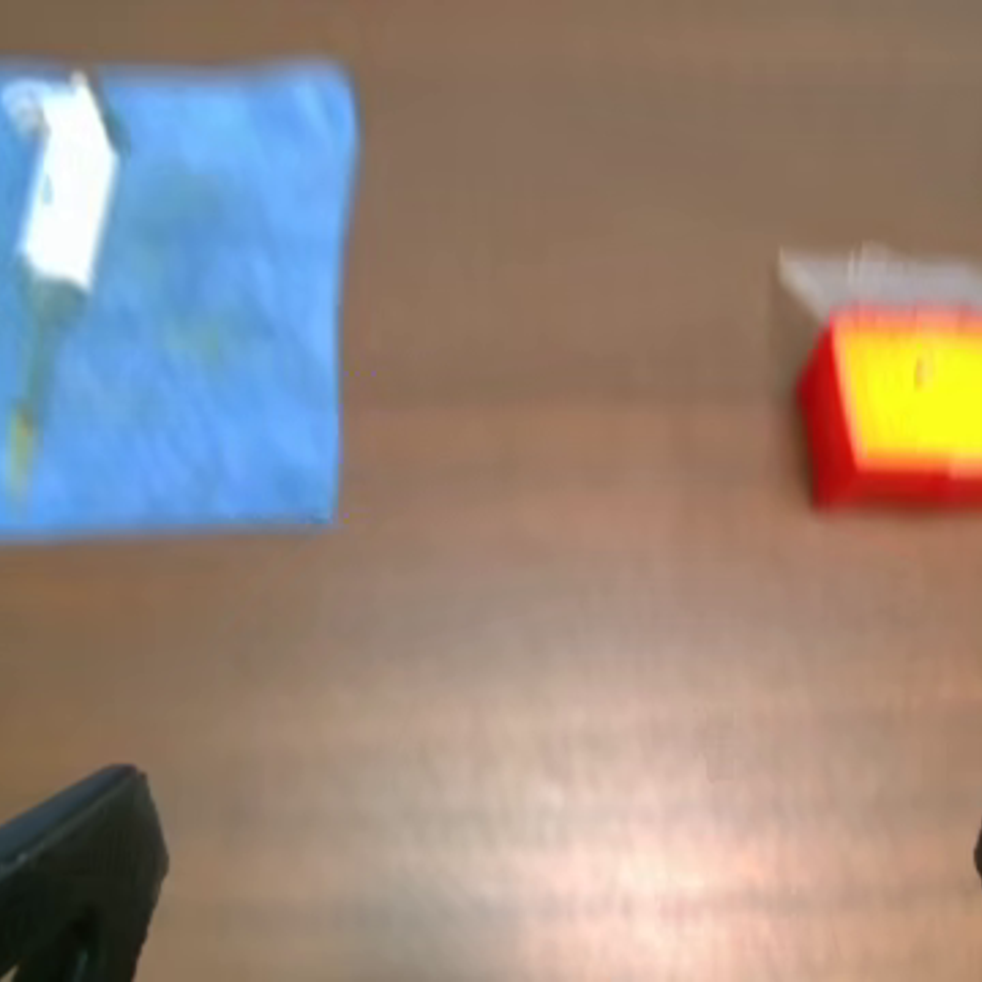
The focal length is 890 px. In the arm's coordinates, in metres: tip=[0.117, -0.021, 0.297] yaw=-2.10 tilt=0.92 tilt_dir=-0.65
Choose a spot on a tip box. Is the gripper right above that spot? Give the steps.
Tip box: pixel (942, 410)
Going straight down, the gripper lands at: (474, 888)
Offset right in the picture ~ 0.210 m
Offset up in the picture ~ 0.219 m
Picture right, in the arm's axes = (cos(yaw), sin(yaw)) = (cos(-2.10), sin(-2.10)) = (-0.505, -0.863)
Picture up, in the arm's axes = (-sin(yaw), cos(yaw)) = (0.863, -0.505)
Move = offset right * picture right + offset up * picture up = 0.210 * (-0.505, -0.863) + 0.219 * (0.863, -0.505) = (0.083, -0.292) m
New position = tip + move = (0.117, -0.021) + (0.083, -0.292) = (0.200, -0.313) m
Distance to move = sqrt(0.083**2 + (-0.292)**2) = 0.304 m
Lined up (within 0.02 m)? 0.304 >= 0.02, so no
